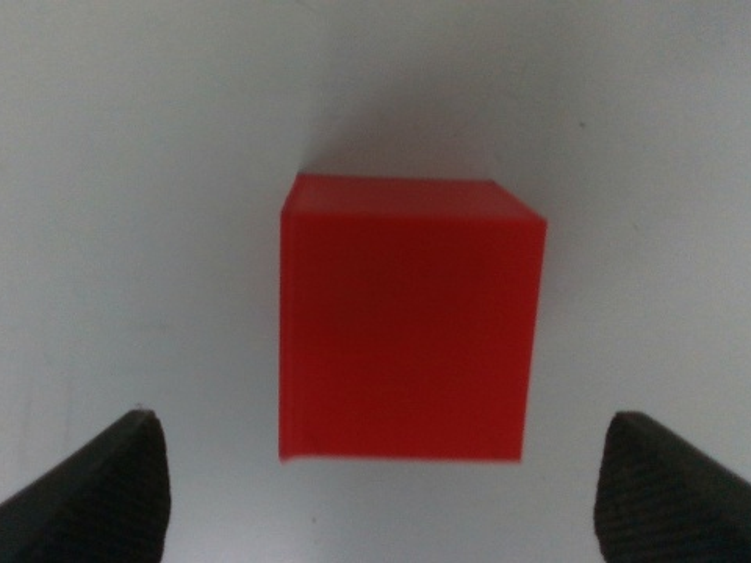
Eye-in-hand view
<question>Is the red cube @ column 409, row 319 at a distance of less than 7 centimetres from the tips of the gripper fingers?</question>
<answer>yep</answer>
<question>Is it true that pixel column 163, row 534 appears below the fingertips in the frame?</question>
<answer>yep</answer>
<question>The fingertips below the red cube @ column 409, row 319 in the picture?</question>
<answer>yep</answer>
